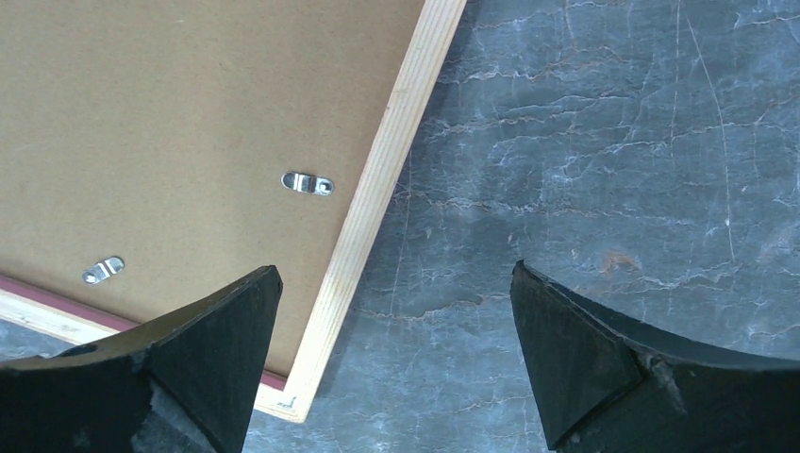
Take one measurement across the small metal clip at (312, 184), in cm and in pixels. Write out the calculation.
Physical size ≈ 2.4 cm
Opposite edges: (281, 179), (333, 188)
Apparent size = sqrt((333 - 281)^2 + (188 - 179)^2) = 53 px
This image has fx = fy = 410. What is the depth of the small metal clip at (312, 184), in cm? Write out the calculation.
Distance from the camera = focal length * physical size / apparent size = 410 * 2.4 / 53 = 18.6 cm
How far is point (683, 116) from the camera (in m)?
0.18
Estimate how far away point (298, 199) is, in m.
0.19
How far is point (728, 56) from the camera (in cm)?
17.8
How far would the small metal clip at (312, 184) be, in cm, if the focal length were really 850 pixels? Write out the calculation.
Distance from the camera = focal length * physical size / apparent size = 850 * 2.4 / 53 = 38.5 cm
